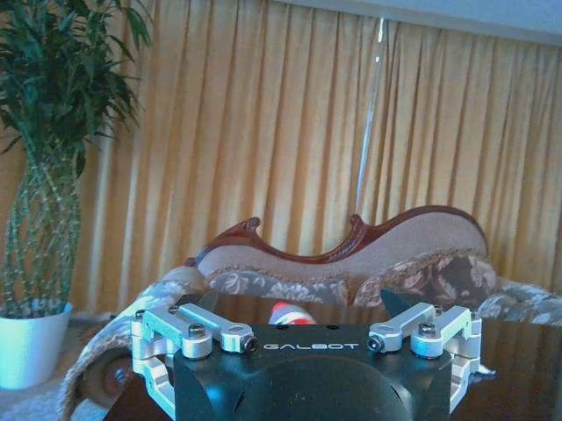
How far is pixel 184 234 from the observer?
7.790 feet

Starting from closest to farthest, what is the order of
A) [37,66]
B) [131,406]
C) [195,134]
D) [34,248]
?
[131,406] < [37,66] < [34,248] < [195,134]

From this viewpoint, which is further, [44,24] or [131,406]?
[44,24]

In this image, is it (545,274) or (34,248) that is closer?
(34,248)

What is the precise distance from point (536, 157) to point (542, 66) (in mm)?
670

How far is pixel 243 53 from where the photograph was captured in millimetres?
2341

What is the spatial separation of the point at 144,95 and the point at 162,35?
0.418 metres

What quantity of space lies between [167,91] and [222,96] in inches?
14.57

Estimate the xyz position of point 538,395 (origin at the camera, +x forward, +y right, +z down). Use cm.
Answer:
(44.6, 33.3, 23.5)

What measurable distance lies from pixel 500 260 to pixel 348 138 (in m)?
1.454

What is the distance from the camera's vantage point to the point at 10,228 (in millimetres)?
1548

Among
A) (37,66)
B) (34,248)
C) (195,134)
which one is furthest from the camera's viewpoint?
(195,134)

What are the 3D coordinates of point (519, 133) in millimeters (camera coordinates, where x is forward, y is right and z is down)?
(2531, 1750, -601)

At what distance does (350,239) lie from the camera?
6.329ft

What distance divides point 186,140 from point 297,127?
0.762m

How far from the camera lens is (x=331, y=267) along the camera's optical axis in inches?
72.98

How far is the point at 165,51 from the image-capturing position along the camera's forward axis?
2.297 m

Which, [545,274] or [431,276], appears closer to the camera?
[431,276]

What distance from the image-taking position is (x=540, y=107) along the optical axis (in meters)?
2.536

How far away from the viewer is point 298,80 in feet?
7.797

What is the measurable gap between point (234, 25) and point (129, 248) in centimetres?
167.2

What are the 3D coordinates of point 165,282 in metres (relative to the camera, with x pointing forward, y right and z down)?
(1.469, -0.501, 0.291)

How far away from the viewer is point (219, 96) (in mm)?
2341
